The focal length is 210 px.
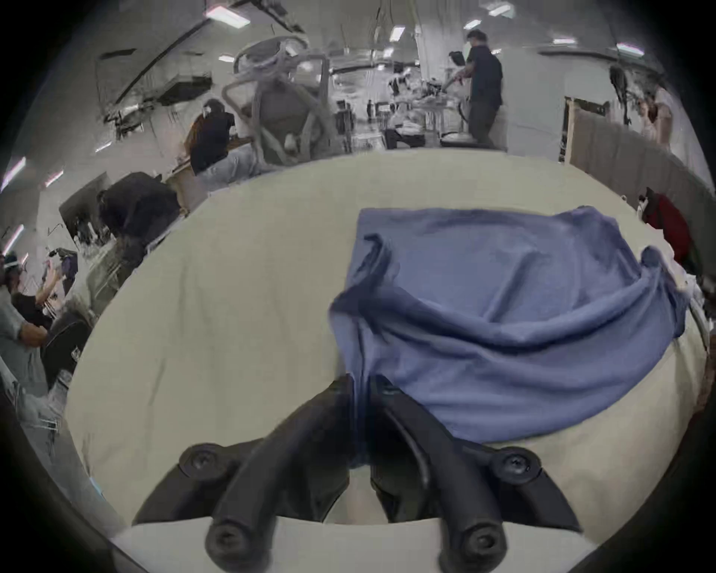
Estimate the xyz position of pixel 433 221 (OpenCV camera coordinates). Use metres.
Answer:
(0.109, -0.096, 0.288)

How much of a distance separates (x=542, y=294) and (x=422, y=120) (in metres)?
4.003

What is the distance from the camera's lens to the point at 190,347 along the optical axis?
203mm

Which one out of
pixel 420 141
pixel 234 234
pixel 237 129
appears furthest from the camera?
pixel 420 141

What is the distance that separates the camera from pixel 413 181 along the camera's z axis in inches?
17.79

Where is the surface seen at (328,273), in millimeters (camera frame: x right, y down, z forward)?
(-37, -17, 258)

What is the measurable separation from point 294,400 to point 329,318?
0.272ft

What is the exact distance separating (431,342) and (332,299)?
0.114 metres

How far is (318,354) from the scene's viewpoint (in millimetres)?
182

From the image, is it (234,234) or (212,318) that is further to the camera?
(234,234)

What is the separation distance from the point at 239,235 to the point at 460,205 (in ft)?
1.444

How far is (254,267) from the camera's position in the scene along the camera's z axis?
0.296m

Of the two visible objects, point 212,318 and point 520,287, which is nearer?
point 520,287

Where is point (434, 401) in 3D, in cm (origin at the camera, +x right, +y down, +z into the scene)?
(5.4, 8.1, 13.1)

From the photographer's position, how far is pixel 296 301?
23.2cm

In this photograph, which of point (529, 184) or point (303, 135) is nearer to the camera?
point (529, 184)

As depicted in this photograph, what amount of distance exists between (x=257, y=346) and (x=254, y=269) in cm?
14.1

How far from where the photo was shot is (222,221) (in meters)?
0.503

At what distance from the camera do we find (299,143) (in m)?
0.853

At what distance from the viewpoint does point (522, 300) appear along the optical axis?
0.171 meters

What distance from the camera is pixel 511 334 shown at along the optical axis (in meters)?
0.144

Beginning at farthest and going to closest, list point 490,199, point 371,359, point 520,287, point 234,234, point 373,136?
point 373,136 → point 234,234 → point 490,199 → point 520,287 → point 371,359

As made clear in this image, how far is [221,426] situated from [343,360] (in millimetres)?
131
